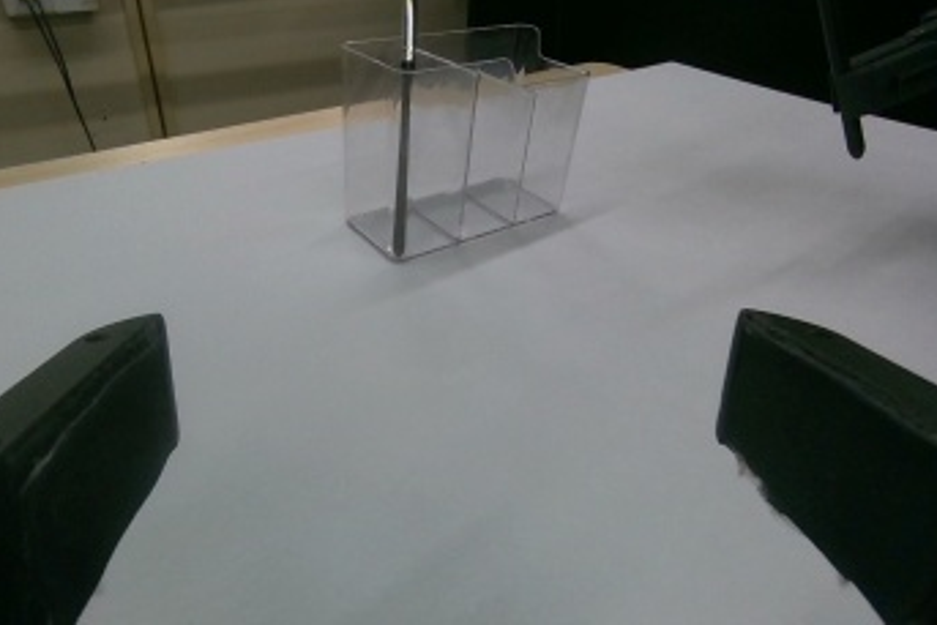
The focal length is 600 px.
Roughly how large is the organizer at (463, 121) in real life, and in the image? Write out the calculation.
Real span ≈ 13.0 cm
Opposite edges: (345, 152), (574, 131)
Apparent span = sqrt((574 - 345)^2 + (152 - 131)^2) = 230 px
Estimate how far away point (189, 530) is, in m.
0.189
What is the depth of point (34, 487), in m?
0.058
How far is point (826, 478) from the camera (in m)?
0.070
